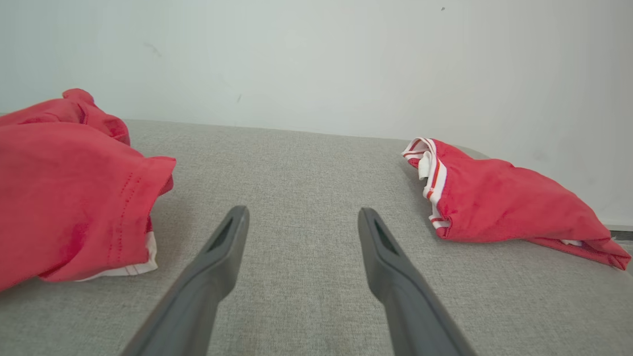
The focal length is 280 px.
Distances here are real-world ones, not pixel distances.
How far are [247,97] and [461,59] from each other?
17.62 inches

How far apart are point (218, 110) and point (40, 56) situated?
37.6cm

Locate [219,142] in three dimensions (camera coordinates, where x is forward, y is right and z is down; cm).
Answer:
(35.9, -12.6, -4.6)

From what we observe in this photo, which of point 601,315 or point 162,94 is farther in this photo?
point 162,94

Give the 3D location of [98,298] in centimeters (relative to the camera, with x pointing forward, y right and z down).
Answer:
(16.5, -13.5, 7.5)

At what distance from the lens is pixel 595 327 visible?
0.205 metres

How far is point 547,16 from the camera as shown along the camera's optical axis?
53.3 centimetres

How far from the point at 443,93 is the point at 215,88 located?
19.13 inches

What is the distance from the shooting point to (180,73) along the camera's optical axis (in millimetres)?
558

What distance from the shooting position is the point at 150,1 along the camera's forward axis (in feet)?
1.608

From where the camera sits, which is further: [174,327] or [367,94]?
[367,94]

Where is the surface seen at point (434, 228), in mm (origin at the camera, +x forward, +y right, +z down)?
(264, 109, 47)

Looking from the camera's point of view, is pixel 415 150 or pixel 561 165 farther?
pixel 561 165

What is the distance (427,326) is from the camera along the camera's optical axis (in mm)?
64

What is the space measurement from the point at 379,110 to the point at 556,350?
1.666 ft

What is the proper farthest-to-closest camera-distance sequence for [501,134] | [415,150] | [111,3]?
[501,134], [111,3], [415,150]

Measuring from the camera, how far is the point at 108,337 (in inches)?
5.91

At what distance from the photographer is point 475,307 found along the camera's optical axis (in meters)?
0.201

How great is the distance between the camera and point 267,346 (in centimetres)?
16.1

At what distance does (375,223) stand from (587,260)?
305 millimetres

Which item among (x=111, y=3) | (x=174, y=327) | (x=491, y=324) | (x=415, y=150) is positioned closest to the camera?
(x=174, y=327)

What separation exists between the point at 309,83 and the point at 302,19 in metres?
0.120

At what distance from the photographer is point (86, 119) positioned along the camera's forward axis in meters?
0.206
